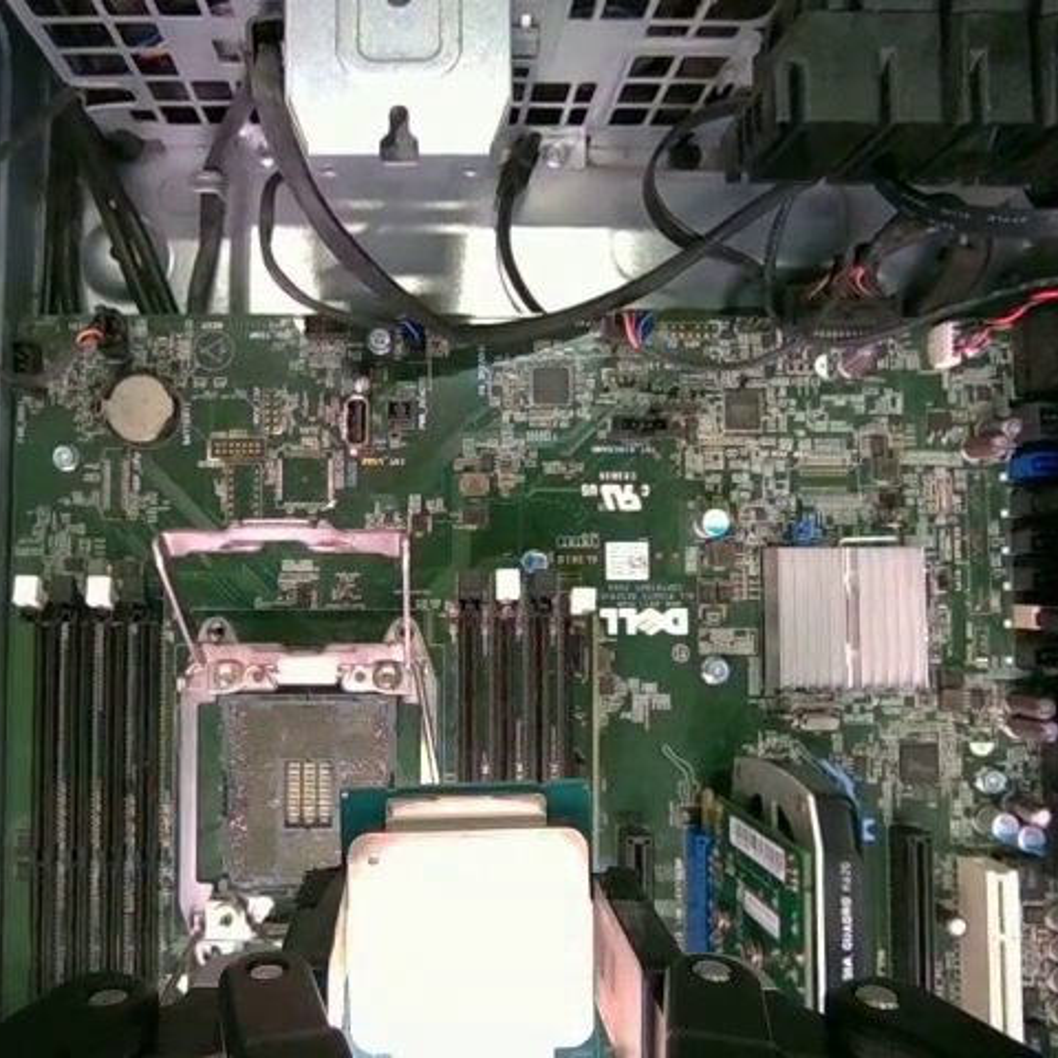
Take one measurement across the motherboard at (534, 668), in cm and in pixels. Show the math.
Real size ≈ 31.0 cm
Edge pixels: (9, 649), (1042, 688)
Size in pixels = sqrt((1042 - 9)^2 + (688 - 649)^2) = 1034 px
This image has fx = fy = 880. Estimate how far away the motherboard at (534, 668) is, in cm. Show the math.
Distance from the camera = focal length * real size / size in pixels = 880 * 31.0 / 1034 = 26.4 cm
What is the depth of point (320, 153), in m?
0.19
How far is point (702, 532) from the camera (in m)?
0.26
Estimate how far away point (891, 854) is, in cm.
25.7
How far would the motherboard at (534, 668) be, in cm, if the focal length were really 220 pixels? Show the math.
Distance from the camera = focal length * real size / size in pixels = 220 * 31.0 / 1034 = 6.6 cm
